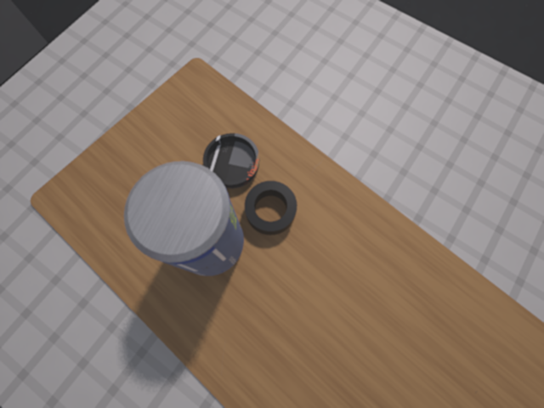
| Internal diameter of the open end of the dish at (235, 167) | 5.1 centimetres |
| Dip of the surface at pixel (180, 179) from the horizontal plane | 0 degrees |
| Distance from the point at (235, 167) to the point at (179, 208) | 14.4 centimetres |
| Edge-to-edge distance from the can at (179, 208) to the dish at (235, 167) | 2.4 centimetres |
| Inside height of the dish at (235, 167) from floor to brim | 1.1 centimetres |
